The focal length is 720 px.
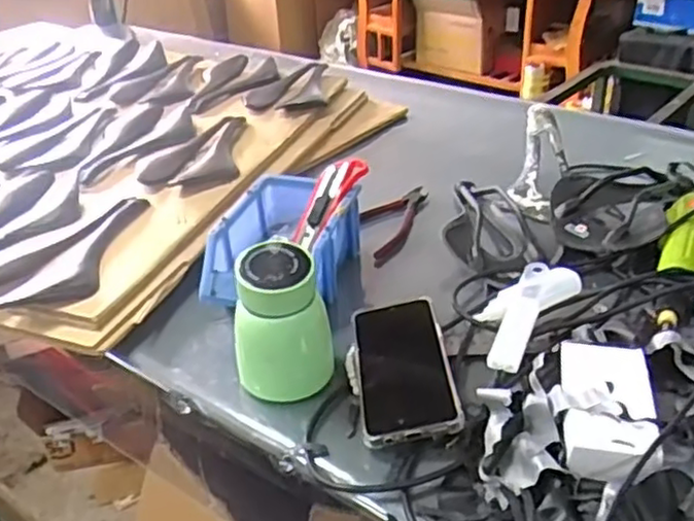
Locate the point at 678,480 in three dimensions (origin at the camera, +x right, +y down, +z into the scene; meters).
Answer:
(0.233, 0.154, 0.503)

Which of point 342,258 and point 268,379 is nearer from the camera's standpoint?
point 268,379

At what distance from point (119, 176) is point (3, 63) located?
0.774 metres

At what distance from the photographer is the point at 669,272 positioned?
690 millimetres

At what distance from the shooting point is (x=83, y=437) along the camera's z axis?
136.9cm

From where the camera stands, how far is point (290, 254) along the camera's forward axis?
0.582 meters

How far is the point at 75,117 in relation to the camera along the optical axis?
3.675 ft

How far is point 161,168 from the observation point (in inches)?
36.22

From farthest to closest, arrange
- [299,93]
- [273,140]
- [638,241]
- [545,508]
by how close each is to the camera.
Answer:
[299,93] > [273,140] > [638,241] > [545,508]

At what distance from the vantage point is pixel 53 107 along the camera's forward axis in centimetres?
116.2

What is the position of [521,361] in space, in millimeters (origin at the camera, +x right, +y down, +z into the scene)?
(149, 87, 613)

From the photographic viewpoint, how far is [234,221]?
0.749 meters

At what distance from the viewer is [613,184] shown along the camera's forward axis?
83.1 cm

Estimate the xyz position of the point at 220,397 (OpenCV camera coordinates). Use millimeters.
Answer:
(-110, 120, 626)

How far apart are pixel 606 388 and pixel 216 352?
1.128 feet

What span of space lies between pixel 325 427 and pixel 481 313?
0.194 m

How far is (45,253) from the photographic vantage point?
2.488ft

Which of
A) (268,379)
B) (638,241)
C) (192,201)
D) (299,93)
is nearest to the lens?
(268,379)

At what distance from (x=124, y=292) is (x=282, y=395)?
8.09 inches

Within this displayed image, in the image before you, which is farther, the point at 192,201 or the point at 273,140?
the point at 273,140

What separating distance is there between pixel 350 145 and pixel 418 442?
626mm

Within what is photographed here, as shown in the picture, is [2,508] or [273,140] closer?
[273,140]

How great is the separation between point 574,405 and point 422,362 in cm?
12.8
